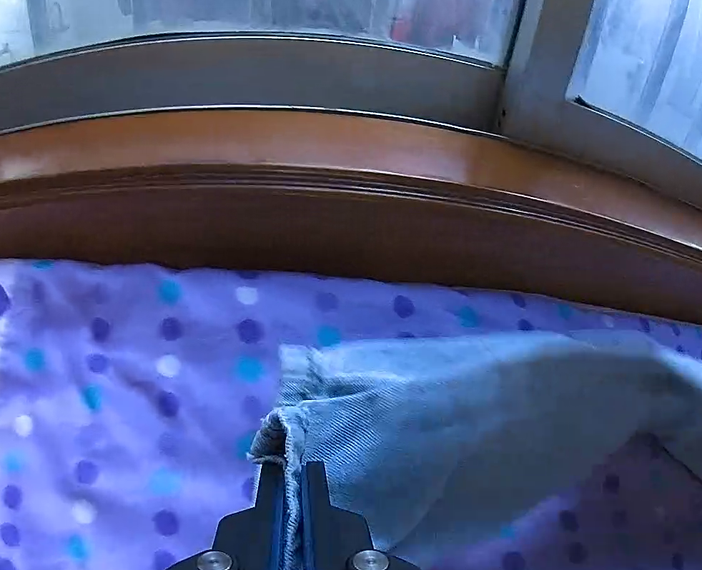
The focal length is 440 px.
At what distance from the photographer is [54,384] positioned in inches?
7.29

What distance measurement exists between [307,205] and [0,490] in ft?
0.706

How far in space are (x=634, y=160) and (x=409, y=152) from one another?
214 mm

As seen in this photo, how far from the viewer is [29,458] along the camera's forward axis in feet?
0.524

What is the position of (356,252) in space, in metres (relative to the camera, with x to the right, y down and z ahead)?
(0.003, -0.018, 0.249)

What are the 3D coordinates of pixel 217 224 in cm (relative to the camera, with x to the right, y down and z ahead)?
(-7.1, -3.4, 23.0)

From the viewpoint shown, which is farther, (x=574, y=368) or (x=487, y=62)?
(x=487, y=62)

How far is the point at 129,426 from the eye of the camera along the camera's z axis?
0.598 feet

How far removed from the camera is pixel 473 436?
135 millimetres

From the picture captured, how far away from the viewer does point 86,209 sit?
21.3 cm

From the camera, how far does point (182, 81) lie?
280 mm

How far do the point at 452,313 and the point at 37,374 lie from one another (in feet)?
0.752

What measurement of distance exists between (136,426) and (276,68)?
0.819 ft

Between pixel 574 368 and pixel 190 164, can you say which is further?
pixel 190 164

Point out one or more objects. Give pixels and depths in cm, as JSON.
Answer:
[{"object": "dotted bed sheet", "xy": [66, 426], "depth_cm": 17.5}]

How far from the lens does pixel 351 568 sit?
0.068 metres

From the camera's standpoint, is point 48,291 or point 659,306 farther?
point 659,306

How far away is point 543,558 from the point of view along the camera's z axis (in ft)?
0.553
